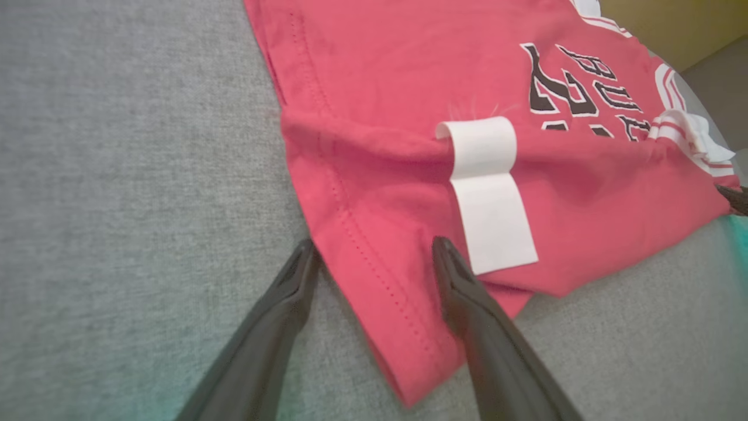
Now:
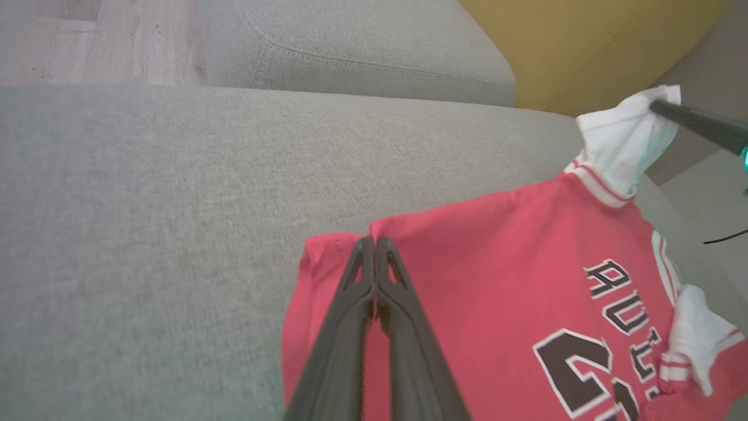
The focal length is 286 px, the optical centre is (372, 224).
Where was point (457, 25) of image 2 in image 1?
out of view
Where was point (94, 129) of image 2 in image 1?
out of view
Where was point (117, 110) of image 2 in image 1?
out of view
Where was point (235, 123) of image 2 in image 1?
out of view
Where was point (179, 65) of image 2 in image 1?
out of view
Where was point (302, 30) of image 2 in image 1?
out of view
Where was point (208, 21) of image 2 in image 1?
out of view
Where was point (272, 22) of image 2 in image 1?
out of view
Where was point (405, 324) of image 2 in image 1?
on the gripper
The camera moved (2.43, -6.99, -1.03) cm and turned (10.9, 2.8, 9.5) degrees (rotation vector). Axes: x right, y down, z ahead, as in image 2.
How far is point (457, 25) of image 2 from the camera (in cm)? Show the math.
Match in image 1: out of view, so can't triangulate
Depth ≈ 55.6 cm
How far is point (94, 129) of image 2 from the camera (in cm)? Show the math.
Match in image 1: out of view, so can't triangulate
Depth ≈ 16.4 cm
